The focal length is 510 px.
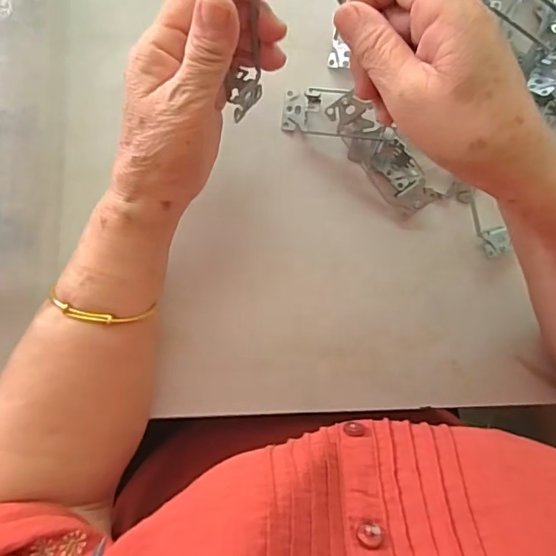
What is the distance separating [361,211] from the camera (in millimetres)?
390

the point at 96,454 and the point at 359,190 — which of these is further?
the point at 359,190

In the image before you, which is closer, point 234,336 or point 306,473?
point 306,473

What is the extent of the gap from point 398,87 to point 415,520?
21.4 centimetres

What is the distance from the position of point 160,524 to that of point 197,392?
125 millimetres

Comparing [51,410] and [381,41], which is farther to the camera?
[51,410]

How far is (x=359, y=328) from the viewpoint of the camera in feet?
1.285

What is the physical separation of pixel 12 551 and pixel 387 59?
31.9cm

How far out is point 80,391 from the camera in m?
0.320

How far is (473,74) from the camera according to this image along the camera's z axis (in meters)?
0.229

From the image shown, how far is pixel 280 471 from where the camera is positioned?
0.898 ft

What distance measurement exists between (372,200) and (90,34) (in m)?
0.252

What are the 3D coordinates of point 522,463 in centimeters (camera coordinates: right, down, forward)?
(12.4, 9.2, 26.5)

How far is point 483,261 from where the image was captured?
394 millimetres

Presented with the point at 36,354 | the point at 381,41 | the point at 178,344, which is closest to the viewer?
the point at 381,41

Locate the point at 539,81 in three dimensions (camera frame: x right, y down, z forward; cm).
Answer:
(21.3, -16.1, 39.0)

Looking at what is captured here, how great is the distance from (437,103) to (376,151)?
15.3 cm

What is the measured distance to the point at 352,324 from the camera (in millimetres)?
391

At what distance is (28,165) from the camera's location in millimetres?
357

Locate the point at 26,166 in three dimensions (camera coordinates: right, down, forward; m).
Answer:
(-0.175, -0.080, 0.356)

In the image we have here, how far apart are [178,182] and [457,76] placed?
0.162 metres

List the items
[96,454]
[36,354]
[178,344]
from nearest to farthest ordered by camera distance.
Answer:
[36,354], [96,454], [178,344]

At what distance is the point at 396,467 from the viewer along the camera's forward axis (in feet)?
0.937
